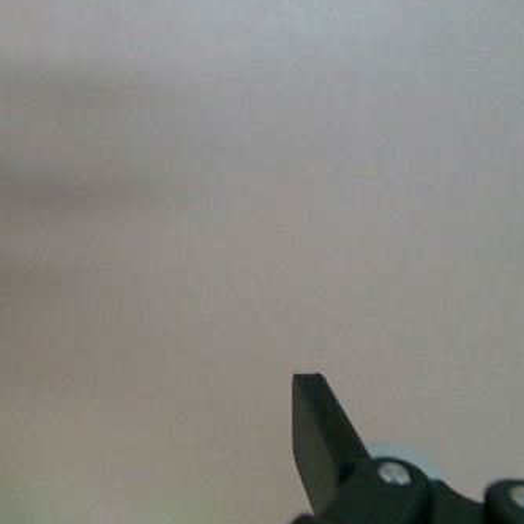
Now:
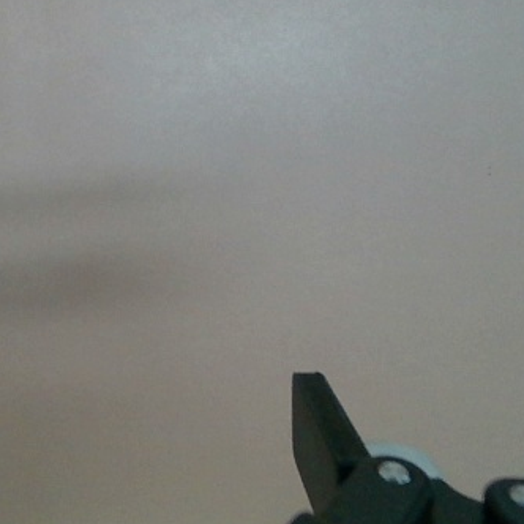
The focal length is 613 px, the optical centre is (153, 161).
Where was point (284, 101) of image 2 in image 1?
[339, 78]
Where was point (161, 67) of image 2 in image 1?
[219, 19]
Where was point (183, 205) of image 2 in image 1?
[214, 167]
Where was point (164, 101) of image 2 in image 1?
[215, 57]
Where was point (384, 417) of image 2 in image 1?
[369, 401]
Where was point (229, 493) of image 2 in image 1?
[206, 446]
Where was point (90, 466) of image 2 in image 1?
[76, 400]
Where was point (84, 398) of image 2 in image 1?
[81, 337]
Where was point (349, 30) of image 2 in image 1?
[423, 15]
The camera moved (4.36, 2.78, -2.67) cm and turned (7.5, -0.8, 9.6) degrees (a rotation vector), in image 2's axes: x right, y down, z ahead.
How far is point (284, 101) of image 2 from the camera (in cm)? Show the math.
In image 1: (339, 78)
Lens distortion: small
Without the rotation = (339, 78) rotated by (-7.5, 0.8, -9.6) degrees = (336, 128)
Shift in x = 336 - 284 = 52 px
Pixels from centre = 336 - 153 = 183 px
Depth = (focal length * move right - pixels from centre * move ahead) / shift = (613 * 4.36 - 183 * (-2.67)) / 52 = (2672.68 - (-488.61)) / 52 = 3161.29 / 52 = 60.8 cm
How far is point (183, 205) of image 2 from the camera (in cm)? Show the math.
In image 1: (214, 167)
Lens distortion: small
Without the rotation = (214, 167) rotated by (-7.5, 0.8, -9.6) degrees = (230, 236)
Shift in x = 230 - 183 = 47 px
Pixels from centre = 230 - 153 = 77 px
Depth = (focal length * move right - pixels from centre * move ahead) / shift = (613 * 4.36 - 77 * (-2.67)) / 47 = (2672.68 - (-205.59)) / 47 = 2878.27 / 47 = 61.2 cm
